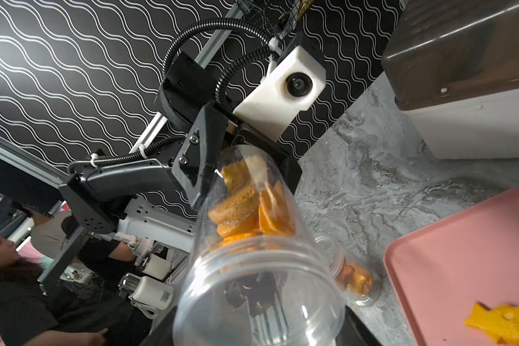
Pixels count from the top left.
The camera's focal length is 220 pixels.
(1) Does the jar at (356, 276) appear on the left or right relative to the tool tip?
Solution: From what I can see, right.
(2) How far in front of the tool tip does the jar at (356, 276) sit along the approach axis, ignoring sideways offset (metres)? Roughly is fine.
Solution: About 0.18 m, forward only.
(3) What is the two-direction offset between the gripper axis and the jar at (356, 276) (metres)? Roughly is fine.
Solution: It's 0.14 m right and 0.17 m down.
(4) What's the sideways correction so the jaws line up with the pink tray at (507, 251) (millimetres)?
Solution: It comes to 298 mm right.
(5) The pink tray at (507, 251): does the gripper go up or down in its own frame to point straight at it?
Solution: Move the gripper down.
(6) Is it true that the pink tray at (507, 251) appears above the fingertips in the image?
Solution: Yes.
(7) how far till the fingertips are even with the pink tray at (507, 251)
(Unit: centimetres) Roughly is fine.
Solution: The pink tray at (507, 251) is 15 cm ahead.
